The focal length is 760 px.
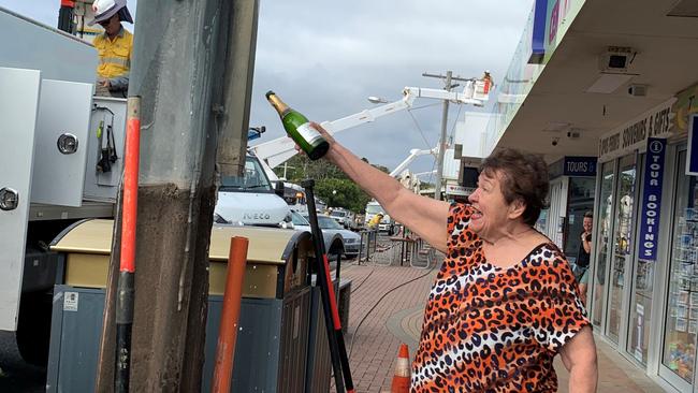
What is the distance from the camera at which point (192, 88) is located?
2.62 m

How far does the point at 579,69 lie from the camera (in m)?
7.17

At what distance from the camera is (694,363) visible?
270 inches

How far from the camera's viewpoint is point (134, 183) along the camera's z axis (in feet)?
7.47

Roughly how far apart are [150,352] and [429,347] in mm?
946

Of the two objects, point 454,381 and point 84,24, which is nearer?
point 454,381

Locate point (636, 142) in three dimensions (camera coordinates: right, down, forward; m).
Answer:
(3.48, -0.66, 9.25)

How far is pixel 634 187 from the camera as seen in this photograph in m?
9.16

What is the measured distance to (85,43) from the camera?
20.5 ft

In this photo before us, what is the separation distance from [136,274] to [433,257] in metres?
23.4

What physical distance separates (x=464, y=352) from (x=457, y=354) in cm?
3

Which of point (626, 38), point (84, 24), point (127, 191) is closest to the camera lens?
point (127, 191)

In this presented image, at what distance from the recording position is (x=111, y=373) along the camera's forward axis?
259 centimetres

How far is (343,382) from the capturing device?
384cm

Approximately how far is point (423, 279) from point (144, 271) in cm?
1666

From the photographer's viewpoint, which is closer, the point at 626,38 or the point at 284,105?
the point at 284,105

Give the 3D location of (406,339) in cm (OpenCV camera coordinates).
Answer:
(73, 181, 965)

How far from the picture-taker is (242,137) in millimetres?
2830

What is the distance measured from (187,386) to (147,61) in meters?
1.15

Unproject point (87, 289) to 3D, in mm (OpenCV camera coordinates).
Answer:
(-1089, 387, 3180)

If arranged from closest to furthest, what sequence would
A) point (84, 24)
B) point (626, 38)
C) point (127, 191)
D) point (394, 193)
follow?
point (127, 191), point (394, 193), point (626, 38), point (84, 24)

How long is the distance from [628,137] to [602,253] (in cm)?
200

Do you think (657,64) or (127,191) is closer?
(127,191)
